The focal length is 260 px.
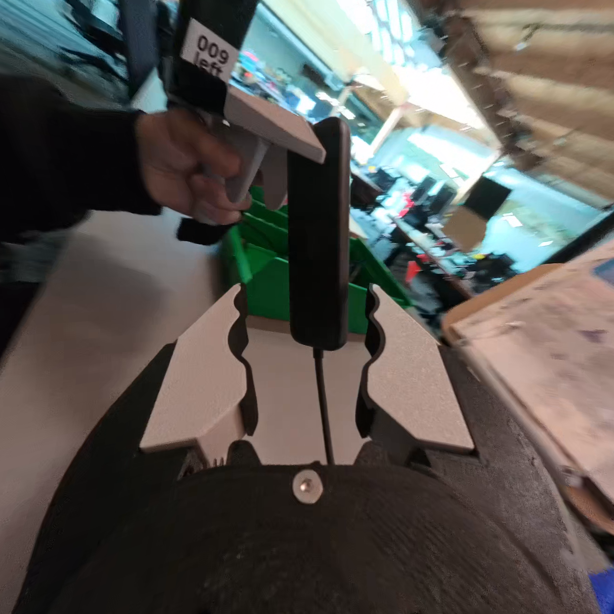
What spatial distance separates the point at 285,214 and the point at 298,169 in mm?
344

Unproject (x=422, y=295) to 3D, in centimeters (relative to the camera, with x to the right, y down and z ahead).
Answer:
(174.5, -18.2, 389.9)

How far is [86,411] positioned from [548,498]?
24.6 cm

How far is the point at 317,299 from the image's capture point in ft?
0.46

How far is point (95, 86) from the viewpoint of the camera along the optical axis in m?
2.54

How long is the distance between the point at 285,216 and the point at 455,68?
6.63 m

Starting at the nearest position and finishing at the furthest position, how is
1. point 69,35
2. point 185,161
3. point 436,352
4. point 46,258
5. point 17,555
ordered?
point 436,352
point 17,555
point 185,161
point 46,258
point 69,35

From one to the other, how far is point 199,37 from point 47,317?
0.24m

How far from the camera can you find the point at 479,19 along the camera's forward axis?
13.436 ft

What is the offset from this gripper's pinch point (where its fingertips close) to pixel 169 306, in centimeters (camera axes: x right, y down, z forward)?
(-15.2, 1.4, 13.2)

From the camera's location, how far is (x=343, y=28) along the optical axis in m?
4.90

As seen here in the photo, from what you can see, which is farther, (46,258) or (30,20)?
(30,20)

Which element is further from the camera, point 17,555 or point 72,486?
point 17,555

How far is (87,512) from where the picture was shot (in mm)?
49

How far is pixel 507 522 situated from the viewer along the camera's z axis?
0.158ft

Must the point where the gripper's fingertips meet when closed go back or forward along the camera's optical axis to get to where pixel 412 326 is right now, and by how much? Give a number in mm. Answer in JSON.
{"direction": "back", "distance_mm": 55}

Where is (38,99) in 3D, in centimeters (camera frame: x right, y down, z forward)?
(-20.5, -15.9, 19.7)

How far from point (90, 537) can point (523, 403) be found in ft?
1.58

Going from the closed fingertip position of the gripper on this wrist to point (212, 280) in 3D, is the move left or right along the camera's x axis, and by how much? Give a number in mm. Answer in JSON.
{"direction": "left", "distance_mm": 131}

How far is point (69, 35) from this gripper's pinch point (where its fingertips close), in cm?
528.7

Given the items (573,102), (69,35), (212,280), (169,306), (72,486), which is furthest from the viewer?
(573,102)

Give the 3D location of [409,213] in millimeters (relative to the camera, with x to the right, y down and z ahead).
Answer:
(1761, -1608, 4412)

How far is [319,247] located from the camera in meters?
0.14

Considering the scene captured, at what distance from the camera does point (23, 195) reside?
0.685 ft

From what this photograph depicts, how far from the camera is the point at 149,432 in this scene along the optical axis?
0.06 m

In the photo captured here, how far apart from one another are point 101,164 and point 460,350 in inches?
20.57

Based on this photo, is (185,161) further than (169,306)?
No
